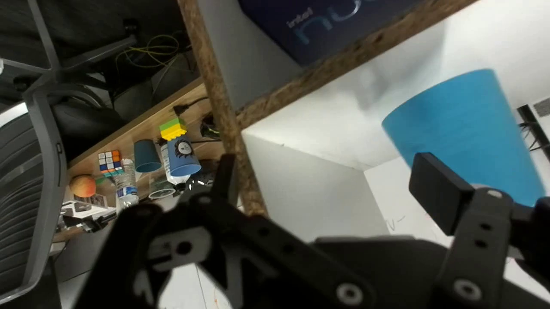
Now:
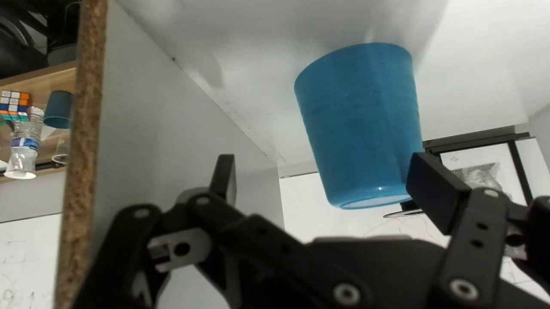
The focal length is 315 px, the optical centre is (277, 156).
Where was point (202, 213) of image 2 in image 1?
on the gripper
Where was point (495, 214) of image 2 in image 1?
on the gripper
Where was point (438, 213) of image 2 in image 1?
on the gripper
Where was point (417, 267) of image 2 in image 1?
on the gripper
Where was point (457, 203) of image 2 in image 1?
on the gripper
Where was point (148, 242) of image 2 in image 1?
on the gripper
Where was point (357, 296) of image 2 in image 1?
on the gripper
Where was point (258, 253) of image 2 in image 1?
on the gripper
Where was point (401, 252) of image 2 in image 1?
on the gripper
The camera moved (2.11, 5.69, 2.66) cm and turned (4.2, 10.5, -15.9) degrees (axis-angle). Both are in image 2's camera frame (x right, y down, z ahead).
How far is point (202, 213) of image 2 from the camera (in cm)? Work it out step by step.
In image 1: it moves with the camera, so can't triangulate
Depth by eye ≈ 10.3 cm
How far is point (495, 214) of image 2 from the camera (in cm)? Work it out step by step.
In image 1: it moves with the camera, so can't triangulate
Depth by eye ≈ 9.6 cm
